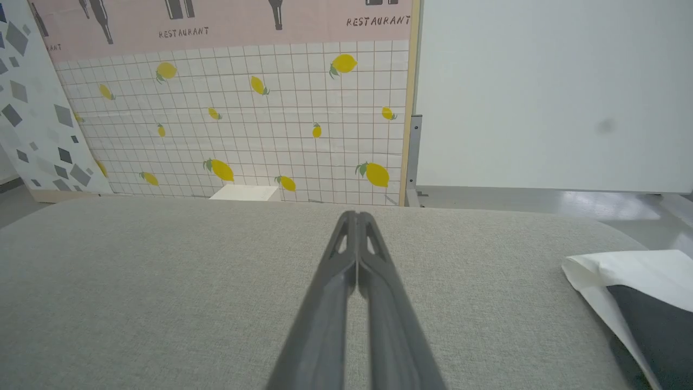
Please tell me the depth of the garment at (x=633, y=287) as seen from the camera. Report lengths in centimeters. Just the number. 22.8
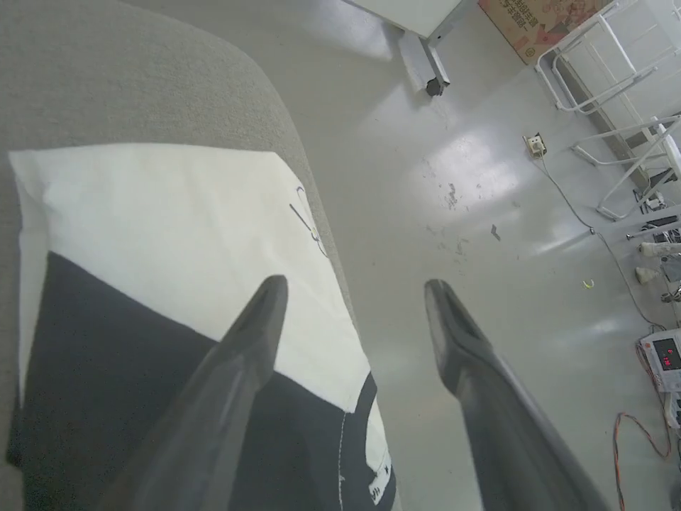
Please tell me the depth of the point at (x=96, y=262) as seen from the camera. Report lengths in centimeters. Just the number. 13.6
